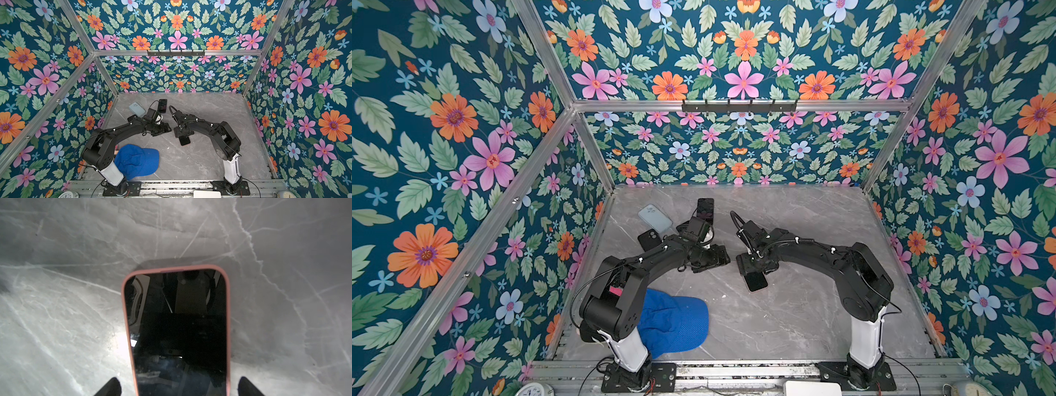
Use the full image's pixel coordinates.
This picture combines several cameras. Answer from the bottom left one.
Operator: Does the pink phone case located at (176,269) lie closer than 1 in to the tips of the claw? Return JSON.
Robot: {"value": false}
